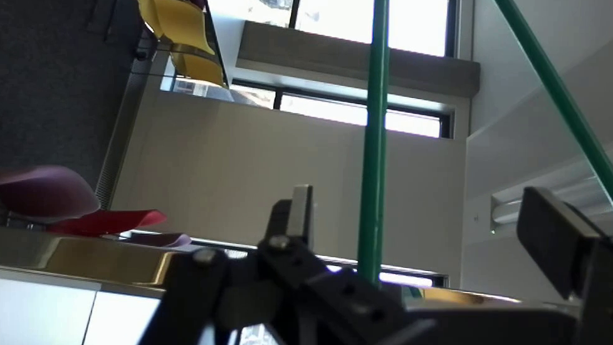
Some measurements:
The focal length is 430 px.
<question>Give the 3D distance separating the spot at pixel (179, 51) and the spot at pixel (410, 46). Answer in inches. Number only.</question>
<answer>95.0</answer>
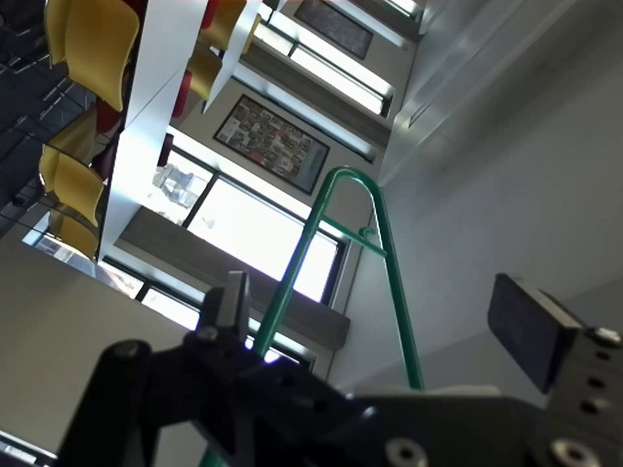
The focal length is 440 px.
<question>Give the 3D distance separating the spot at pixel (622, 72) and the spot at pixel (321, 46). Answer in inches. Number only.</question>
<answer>192.2</answer>
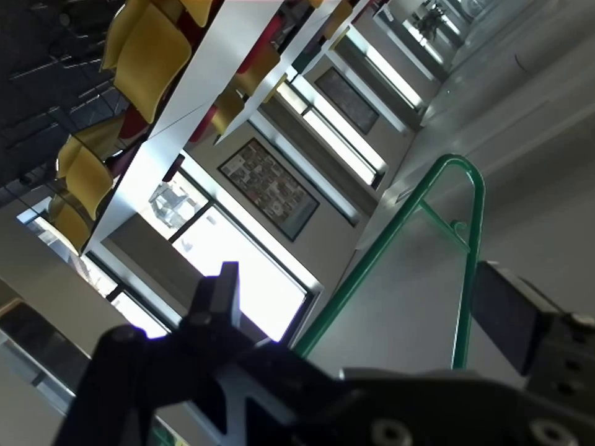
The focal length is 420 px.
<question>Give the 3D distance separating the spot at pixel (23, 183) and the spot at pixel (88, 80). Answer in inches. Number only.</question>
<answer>39.7</answer>
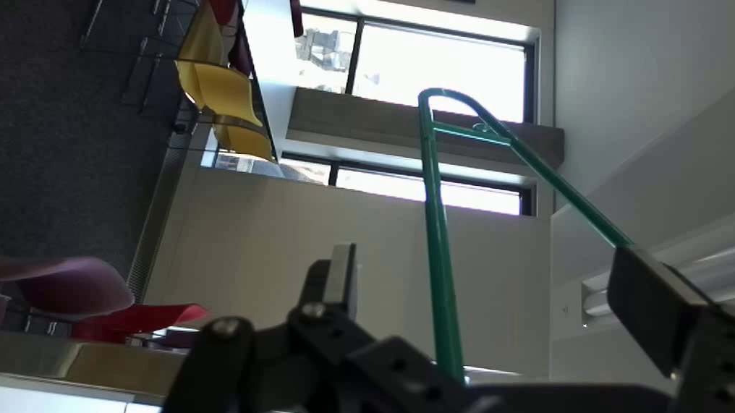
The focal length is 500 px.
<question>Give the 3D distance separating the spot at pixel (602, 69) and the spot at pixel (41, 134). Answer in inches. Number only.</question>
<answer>125.4</answer>
